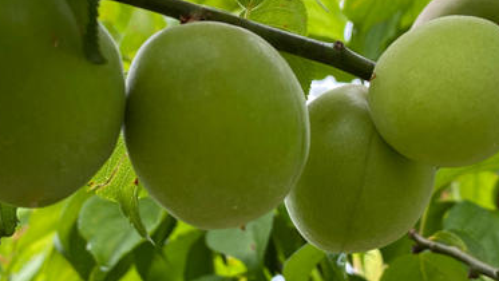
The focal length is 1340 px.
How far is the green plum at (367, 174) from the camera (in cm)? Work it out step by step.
Edge pixels: (351, 84), (351, 253)
Actual span ≈ 3.7 cm
Apparent span = 253 - 84 = 169 px
Depth = focal length · actual span / apparent span = 1340 · 3.7 / 169 = 29.3 cm
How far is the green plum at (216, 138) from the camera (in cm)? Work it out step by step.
Edge pixels: (216, 22), (216, 229)
Actual span ≈ 4.0 cm
Apparent span = 229 - 22 = 207 px
Depth = focal length · actual span / apparent span = 1340 · 4.0 / 207 = 25.9 cm
